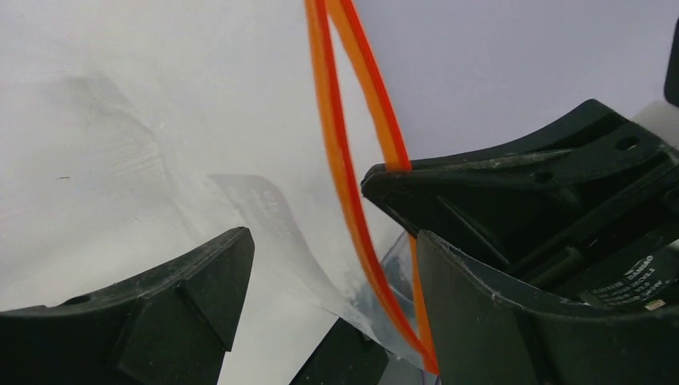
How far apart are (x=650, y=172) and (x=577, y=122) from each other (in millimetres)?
43

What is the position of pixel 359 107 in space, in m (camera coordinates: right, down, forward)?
(0.031, -0.174, 0.683)

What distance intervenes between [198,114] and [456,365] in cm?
36.8

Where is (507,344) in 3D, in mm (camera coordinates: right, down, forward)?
(30, 27, 64)

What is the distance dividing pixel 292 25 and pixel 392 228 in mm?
413

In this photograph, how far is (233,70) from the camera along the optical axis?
16.99 inches

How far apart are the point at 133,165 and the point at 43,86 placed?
85mm

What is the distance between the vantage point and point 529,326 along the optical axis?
2.23 inches

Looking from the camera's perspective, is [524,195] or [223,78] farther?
[223,78]

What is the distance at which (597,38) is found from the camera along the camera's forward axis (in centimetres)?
55.6

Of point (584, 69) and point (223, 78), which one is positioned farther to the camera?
point (584, 69)

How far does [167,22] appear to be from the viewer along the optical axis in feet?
1.207

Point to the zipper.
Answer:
(344, 177)

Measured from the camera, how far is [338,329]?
1.665 feet

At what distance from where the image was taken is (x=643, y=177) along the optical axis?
13.1 cm

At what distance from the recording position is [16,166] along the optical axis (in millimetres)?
246

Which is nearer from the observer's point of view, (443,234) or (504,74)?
(443,234)

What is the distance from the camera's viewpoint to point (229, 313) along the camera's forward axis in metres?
0.120
